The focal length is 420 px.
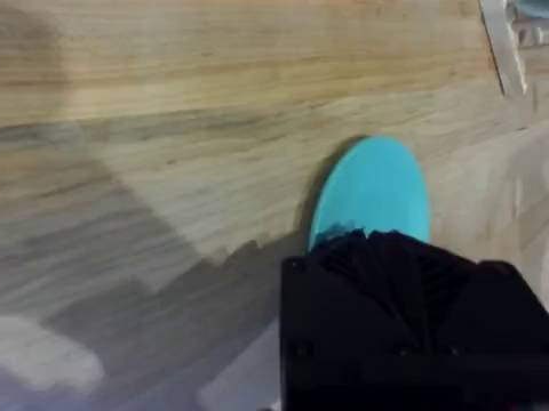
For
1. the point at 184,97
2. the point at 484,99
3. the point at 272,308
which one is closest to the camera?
the point at 184,97

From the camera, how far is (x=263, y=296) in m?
0.180

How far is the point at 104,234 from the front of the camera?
0.419 ft

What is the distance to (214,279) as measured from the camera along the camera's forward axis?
160 millimetres

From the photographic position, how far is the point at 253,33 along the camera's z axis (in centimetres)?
16.3

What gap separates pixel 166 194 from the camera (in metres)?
0.142

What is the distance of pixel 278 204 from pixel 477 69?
0.779 ft

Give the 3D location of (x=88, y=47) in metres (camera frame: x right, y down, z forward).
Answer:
(-0.053, -0.046, 0.120)

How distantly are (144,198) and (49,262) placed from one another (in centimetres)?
3.4

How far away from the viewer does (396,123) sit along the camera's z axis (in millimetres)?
246

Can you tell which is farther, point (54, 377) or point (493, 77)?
point (493, 77)

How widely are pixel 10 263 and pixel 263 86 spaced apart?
4.30 inches

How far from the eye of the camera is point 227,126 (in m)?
0.158

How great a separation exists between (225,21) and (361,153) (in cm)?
9.5

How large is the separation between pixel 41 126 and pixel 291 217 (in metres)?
0.108

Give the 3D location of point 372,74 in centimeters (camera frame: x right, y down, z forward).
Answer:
(5.2, -7.0, 22.4)

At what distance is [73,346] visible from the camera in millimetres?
124

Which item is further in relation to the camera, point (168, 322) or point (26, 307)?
point (168, 322)

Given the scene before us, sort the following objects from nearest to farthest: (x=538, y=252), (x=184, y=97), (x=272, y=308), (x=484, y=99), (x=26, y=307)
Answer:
(x=26, y=307) < (x=184, y=97) < (x=272, y=308) < (x=484, y=99) < (x=538, y=252)

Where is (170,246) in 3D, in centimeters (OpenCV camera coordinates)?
(-3.6, 1.4, 14.5)

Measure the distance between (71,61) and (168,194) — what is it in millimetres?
50

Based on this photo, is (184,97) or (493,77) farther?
(493,77)

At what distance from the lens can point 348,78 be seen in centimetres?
20.9
